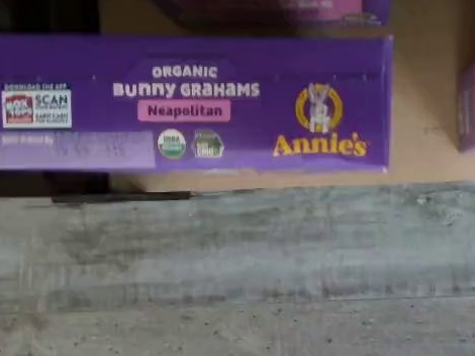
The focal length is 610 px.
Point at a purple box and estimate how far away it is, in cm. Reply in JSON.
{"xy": [88, 102], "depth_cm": 20.7}
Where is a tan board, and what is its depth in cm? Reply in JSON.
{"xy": [441, 26], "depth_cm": 39.6}
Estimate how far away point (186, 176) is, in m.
0.41
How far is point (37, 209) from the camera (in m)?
0.50
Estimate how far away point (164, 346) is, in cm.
48.7
